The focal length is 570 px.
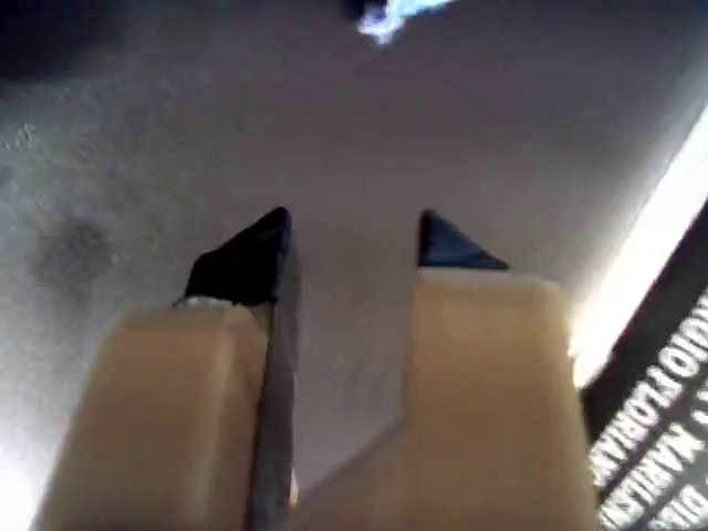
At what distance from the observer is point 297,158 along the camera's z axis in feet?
0.682

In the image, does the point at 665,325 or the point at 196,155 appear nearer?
the point at 196,155

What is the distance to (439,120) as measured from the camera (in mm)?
235

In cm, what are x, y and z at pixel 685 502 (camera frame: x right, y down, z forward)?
(32.2, 21.7, 55.8)

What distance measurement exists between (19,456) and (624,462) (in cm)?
57.0

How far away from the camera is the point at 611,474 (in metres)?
0.613

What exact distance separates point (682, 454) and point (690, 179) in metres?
0.295

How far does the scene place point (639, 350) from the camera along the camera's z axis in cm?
54.3

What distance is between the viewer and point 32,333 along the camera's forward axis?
0.192m

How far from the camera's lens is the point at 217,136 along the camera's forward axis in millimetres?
185

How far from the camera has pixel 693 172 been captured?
1.264ft

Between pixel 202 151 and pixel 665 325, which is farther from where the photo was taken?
pixel 665 325

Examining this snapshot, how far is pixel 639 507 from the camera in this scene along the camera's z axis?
59.9 cm

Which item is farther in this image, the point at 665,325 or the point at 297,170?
the point at 665,325

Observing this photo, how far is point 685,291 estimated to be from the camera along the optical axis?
1.623 feet

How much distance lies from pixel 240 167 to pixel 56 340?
90 mm

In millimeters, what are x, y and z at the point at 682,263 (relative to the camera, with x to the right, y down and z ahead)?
(278, -19, 489)

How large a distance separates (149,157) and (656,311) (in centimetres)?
48.5

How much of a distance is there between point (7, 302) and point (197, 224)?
66mm

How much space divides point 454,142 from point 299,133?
0.077m

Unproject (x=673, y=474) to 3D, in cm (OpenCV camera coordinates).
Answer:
(31.0, 18.8, 55.8)
